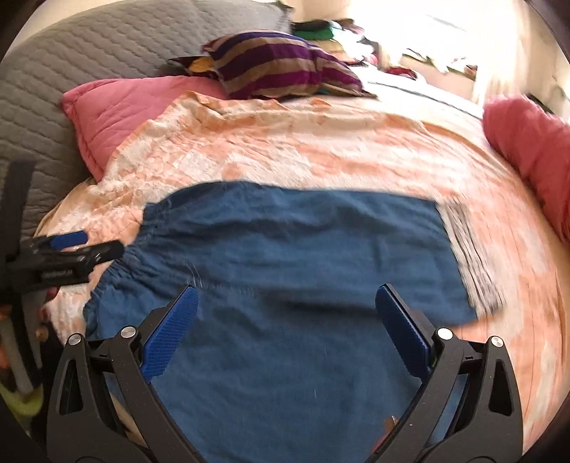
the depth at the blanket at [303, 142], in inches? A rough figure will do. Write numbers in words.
seventeen inches

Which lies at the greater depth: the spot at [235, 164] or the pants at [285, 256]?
the spot at [235, 164]

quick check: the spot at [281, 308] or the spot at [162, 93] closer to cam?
the spot at [281, 308]

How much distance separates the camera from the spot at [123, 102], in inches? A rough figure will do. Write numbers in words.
fifteen inches

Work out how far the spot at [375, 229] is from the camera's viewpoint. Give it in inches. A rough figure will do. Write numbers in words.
ten inches

